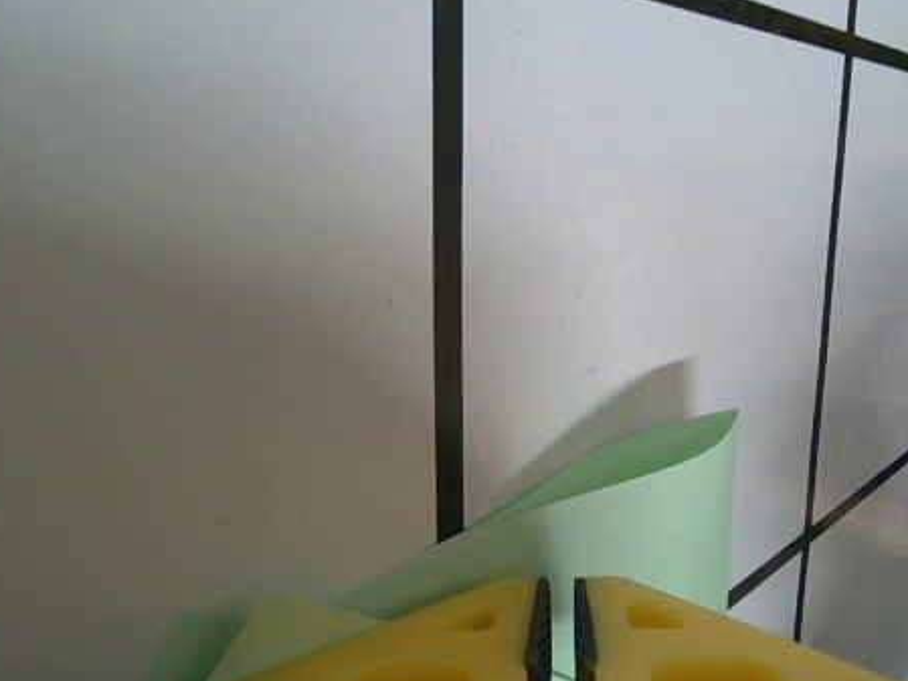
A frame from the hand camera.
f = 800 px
- How far ahead, along the approach direction, is the paper near [656, 508] from the gripper fingers (cm)?
= 1.7
- For this frame, decide whether the end effector is aligned with the paper near [656, 508] to within 3 centimeters. Write 1 for yes and 0 for no.
= 1
